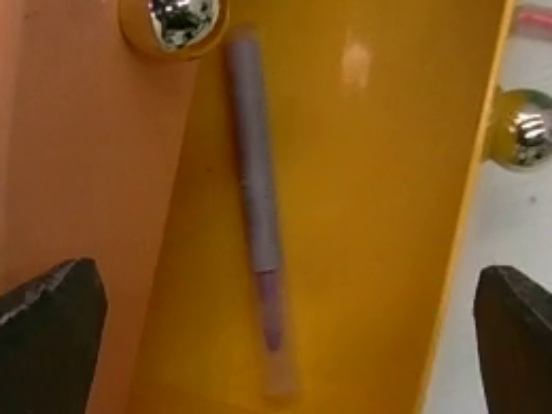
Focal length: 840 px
Measured from the camera, the farther of the purple pen located at (257, 213) and the spot at pixel (49, 183) is the purple pen located at (257, 213).
From the spot at pixel (402, 143) to the purple pen located at (257, 213) it is 52 millimetres.
Measured from the camera, the spot at pixel (385, 177) is 270 millimetres away.
Of the spot at pixel (512, 149) and the spot at pixel (402, 143), the one nearer the lens is the spot at pixel (512, 149).
